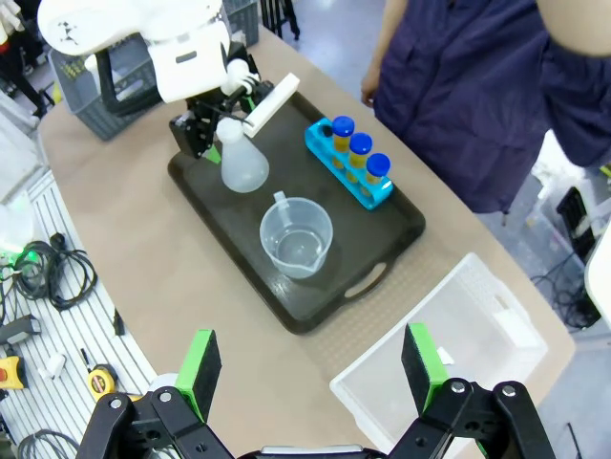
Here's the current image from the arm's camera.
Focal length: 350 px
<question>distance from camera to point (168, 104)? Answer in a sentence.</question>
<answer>From the viewpoint of this photo, point (168, 104) is 26.0 in away.</answer>
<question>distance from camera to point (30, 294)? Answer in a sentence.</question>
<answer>From the viewpoint of this photo, point (30, 294) is 25.3 in away.</answer>
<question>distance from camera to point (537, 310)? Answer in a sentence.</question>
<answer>From the viewpoint of this photo, point (537, 310) is 20.5 in away.</answer>
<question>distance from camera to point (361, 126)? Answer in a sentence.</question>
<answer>From the viewpoint of this photo, point (361, 126) is 24.9 in away.</answer>
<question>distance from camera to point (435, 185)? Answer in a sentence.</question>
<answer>From the viewpoint of this photo, point (435, 185) is 23.4 in away.</answer>
